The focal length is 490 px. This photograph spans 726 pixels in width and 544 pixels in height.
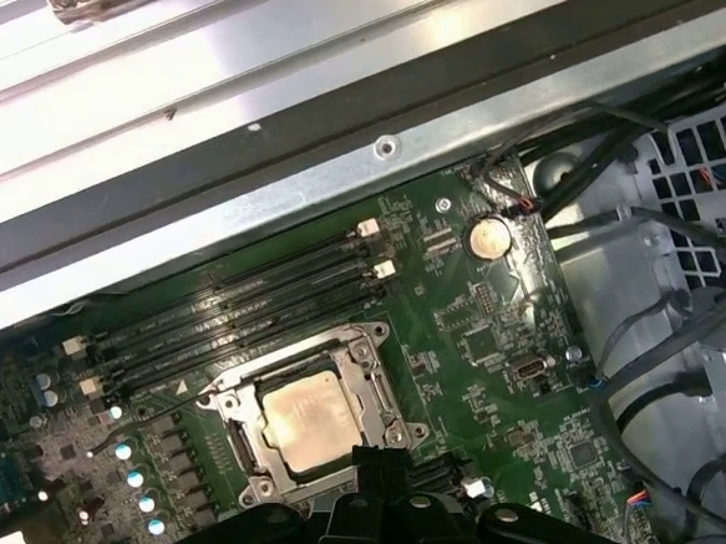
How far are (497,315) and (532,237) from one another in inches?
1.71

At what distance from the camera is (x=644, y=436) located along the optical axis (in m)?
0.273

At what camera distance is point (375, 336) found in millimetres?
248

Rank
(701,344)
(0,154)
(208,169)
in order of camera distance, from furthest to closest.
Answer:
(0,154), (701,344), (208,169)

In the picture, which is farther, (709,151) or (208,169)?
(709,151)

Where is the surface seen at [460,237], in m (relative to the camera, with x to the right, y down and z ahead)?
(0.049, -0.017, 0.250)

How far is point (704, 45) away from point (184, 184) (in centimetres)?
10.5

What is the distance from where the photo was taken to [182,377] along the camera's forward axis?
0.805 ft

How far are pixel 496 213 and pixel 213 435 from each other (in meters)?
0.182

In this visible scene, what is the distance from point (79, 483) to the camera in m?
0.246

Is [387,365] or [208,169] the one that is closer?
[208,169]

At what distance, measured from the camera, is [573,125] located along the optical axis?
264 millimetres

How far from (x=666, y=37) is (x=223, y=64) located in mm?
225

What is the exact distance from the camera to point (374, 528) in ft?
0.325

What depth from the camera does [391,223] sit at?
9.75 inches

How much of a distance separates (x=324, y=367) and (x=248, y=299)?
0.051 m

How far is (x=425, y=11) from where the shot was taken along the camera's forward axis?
26.8 centimetres

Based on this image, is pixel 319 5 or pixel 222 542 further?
pixel 319 5

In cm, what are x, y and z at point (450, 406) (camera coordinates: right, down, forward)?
(4.5, 6.9, 25.3)

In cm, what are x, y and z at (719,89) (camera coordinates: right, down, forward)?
(16.6, -8.5, 23.2)

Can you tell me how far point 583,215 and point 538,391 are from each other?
0.319 ft

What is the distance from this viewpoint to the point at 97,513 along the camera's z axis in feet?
0.809

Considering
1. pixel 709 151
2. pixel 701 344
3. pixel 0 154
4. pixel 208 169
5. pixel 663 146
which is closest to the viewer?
pixel 208 169
